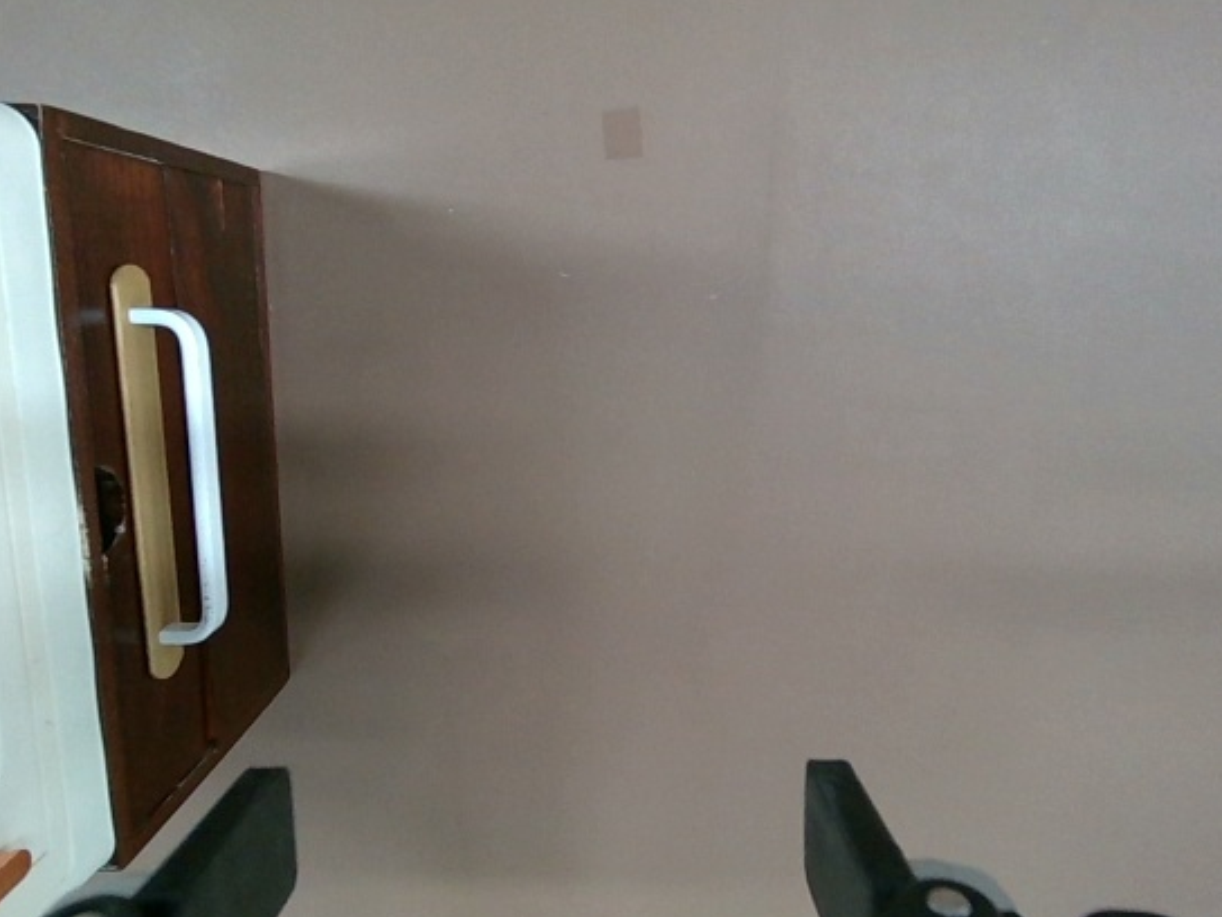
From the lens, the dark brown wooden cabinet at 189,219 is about 18.4 in away.
